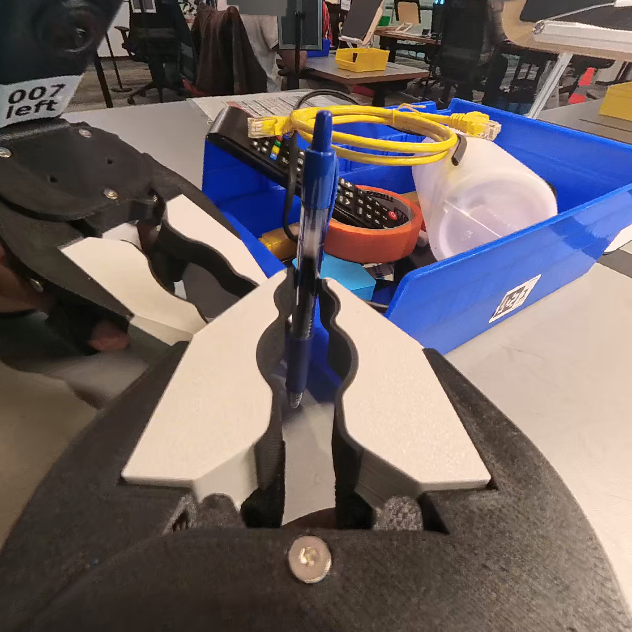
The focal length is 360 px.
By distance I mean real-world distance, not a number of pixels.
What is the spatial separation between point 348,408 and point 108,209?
5.94 inches

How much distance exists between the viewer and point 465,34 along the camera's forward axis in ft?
10.44

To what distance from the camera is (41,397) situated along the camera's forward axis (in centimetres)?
20.8

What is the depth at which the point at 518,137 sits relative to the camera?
34.2 cm

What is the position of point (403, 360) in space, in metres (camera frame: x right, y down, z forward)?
(0.022, 0.011, 0.092)

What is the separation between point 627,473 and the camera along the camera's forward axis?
0.638ft

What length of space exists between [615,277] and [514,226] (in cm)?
19.2

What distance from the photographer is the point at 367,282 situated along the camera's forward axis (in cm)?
26.5

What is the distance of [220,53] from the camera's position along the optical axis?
1990 millimetres

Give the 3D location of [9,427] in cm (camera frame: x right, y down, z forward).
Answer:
(-16.6, 6.0, 19.4)

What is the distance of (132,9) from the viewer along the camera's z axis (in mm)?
3172

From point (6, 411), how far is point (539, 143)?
0.45m

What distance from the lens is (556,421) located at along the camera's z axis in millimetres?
215

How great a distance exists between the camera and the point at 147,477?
6.3cm

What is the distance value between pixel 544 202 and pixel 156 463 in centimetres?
23.2

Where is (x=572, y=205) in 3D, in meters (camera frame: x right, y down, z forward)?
(0.228, -0.099, 0.322)
